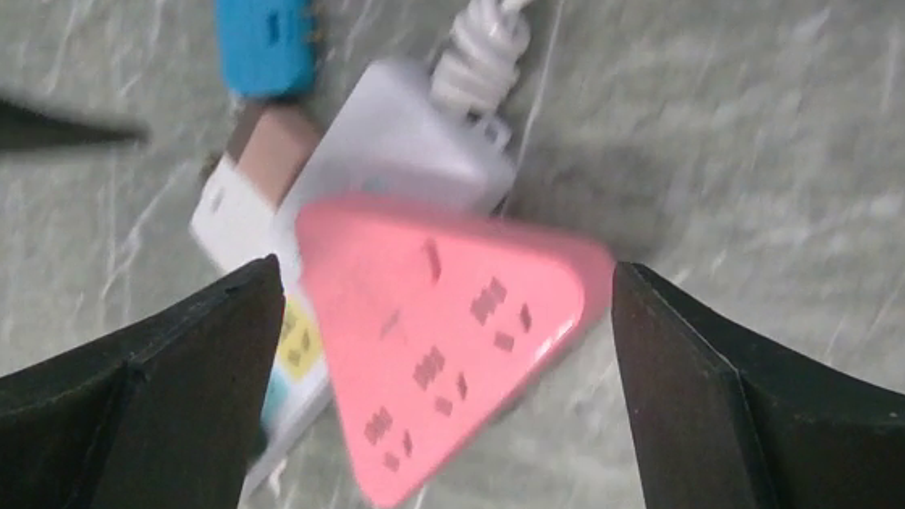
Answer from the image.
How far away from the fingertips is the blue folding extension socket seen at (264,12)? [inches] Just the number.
9.9
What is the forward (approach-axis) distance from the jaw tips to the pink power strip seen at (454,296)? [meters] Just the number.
0.056
